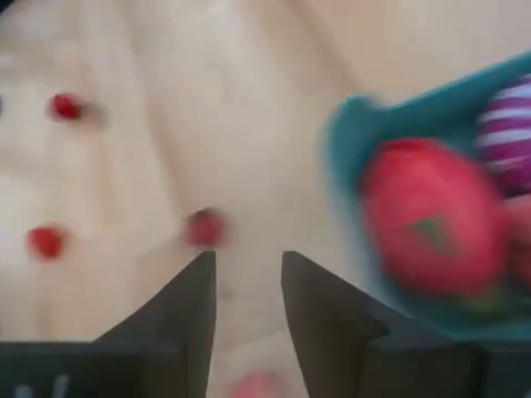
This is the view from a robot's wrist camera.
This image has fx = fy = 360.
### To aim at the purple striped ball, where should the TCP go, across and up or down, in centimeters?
10.6 cm to the right and 3.7 cm up to line up with the purple striped ball.

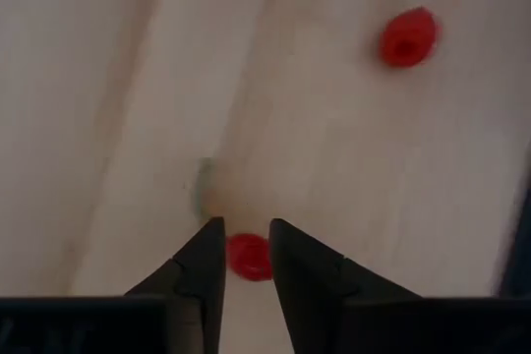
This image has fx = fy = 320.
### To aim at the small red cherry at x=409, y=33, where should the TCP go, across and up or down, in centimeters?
7.4 cm to the right and 6.9 cm up to line up with the small red cherry at x=409, y=33.

